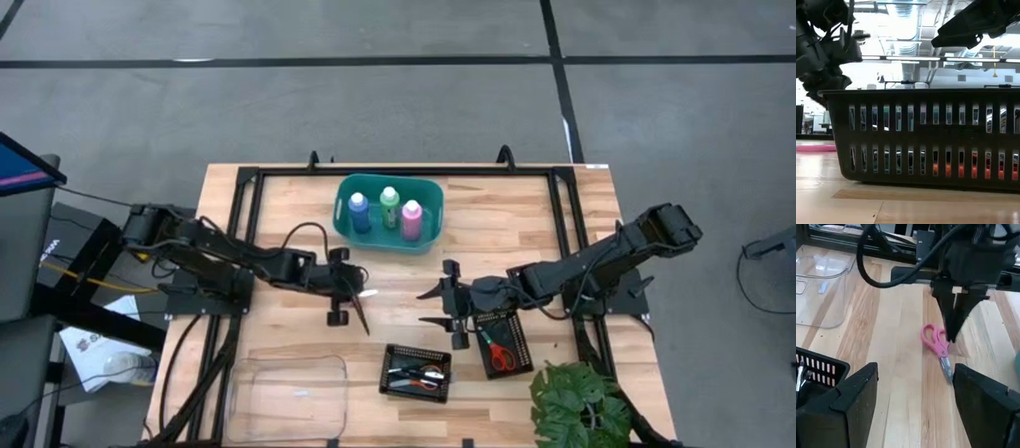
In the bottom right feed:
<question>How far from the tips of my gripper is the blades at <946, 367>? Roughly is fine.</question>
<answer>23cm</answer>
